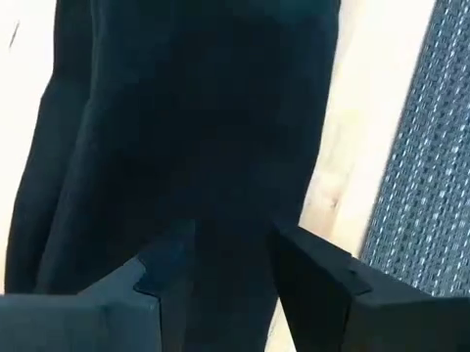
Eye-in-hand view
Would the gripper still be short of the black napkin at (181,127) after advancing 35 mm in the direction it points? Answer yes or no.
Yes
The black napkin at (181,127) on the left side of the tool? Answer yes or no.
Yes
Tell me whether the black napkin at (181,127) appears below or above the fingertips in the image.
Above
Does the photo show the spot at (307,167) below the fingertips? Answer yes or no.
No
